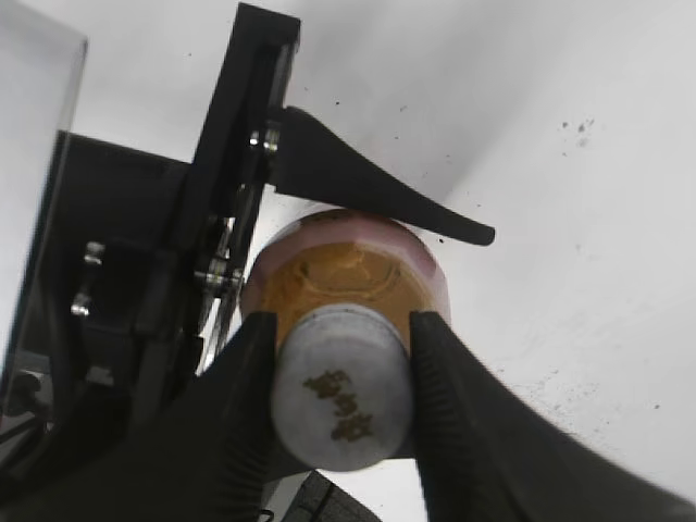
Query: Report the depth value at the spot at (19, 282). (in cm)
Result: 7.5 centimetres
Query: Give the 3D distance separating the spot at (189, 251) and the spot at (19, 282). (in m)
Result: 0.054 metres
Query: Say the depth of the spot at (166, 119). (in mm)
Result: 306 millimetres
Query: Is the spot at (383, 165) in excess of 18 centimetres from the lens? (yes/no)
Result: Yes
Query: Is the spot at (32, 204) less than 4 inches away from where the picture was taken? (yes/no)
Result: Yes
